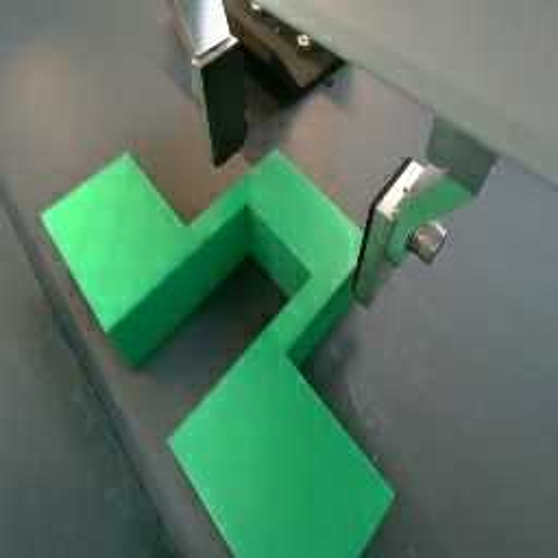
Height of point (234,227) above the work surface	2.4 cm
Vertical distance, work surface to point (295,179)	3.0 cm
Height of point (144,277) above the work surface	3.1 cm
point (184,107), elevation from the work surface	0.0 cm
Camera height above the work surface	14.7 cm
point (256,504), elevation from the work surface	3.1 cm
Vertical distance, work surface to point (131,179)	3.0 cm
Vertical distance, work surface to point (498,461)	0.0 cm
